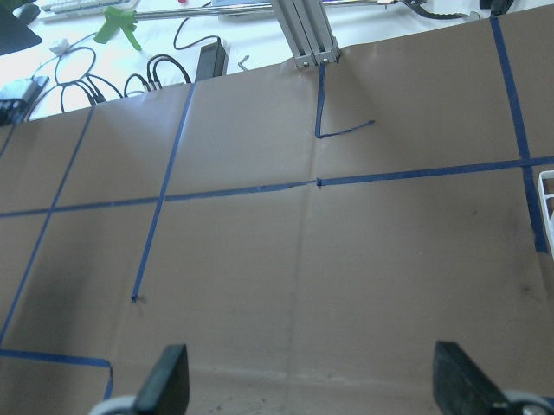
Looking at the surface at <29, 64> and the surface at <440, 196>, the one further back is the surface at <29, 64>.
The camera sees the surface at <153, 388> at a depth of 0.116 m.
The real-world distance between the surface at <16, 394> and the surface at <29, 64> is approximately 1.009 m.
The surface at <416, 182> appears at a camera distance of 0.474 m.
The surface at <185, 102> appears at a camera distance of 0.710 m.
